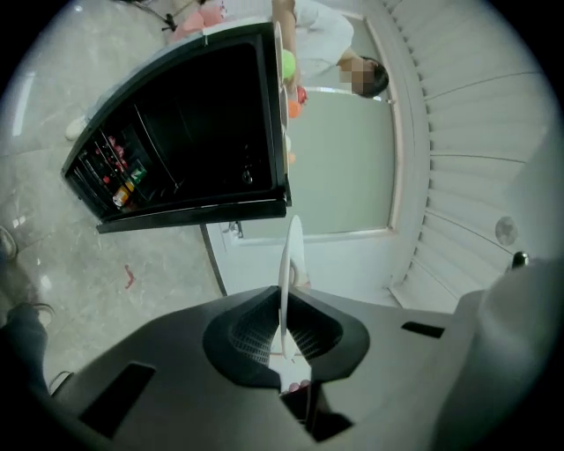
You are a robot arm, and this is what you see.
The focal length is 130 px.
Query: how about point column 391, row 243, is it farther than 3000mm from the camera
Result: no
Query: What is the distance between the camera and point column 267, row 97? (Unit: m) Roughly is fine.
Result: 0.18m
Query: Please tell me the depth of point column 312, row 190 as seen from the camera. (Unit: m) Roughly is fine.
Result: 1.50m
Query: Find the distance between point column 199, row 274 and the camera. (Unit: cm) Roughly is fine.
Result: 135cm
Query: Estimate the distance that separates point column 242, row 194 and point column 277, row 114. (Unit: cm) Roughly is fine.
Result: 20cm
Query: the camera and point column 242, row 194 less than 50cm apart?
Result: yes
